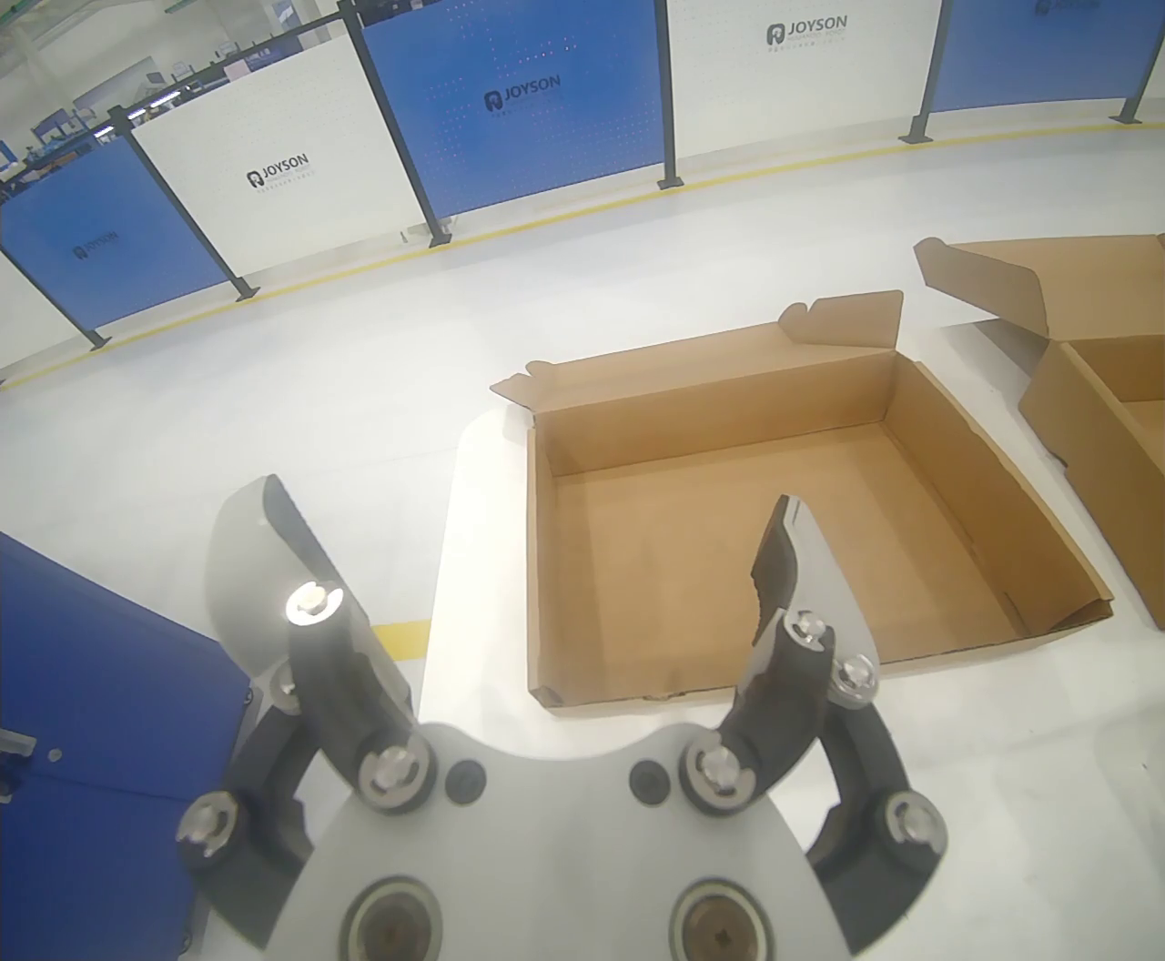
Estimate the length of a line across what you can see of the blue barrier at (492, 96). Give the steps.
True size ~ 143.9 cm
Edge pixels: (397, 120), (657, 55)
Apparent size = sqrt((657 - 397)**2 + (120 - 55)**2) = 268 px
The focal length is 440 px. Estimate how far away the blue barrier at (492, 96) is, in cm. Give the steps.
Distance from the camera = focal length * true size / apparent size = 440 * 143.9 / 268 = 236.3 cm
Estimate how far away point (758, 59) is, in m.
2.162
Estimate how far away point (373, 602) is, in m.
1.276
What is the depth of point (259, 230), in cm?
268.8
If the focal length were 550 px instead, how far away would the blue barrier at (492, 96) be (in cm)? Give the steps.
Distance from the camera = focal length * true size / apparent size = 550 * 143.9 / 268 = 295.3 cm
